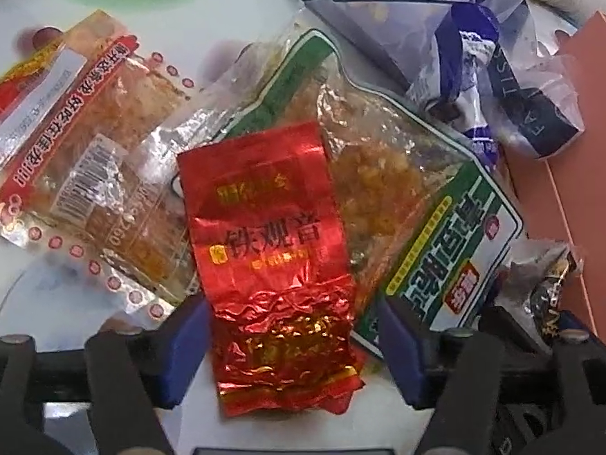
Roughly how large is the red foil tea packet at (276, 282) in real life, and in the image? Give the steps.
Physical span ≈ 10.2 cm
Edge pixels: (249, 133), (299, 409)
Span in the image = √((299 - 249)² + (409 - 133)²) = 280 px
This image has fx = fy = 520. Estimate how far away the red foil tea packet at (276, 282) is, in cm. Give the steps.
Depth = focal length × physical span / span in the image = 520 × 10.2 / 280 = 18.9 cm
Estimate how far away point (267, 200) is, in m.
0.187
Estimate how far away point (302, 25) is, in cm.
30.4
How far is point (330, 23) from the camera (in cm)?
31.5
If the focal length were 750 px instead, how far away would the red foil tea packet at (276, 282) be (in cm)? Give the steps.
Depth = focal length × physical span / span in the image = 750 × 10.2 / 280 = 27.3 cm
